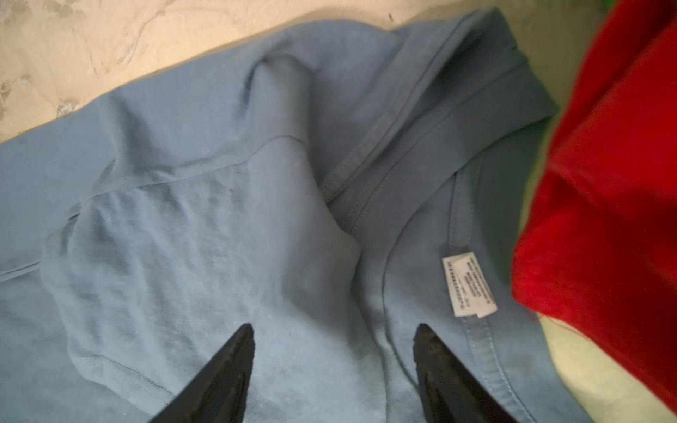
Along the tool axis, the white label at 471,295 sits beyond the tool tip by 0.027 m.
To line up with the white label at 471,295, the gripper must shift right.
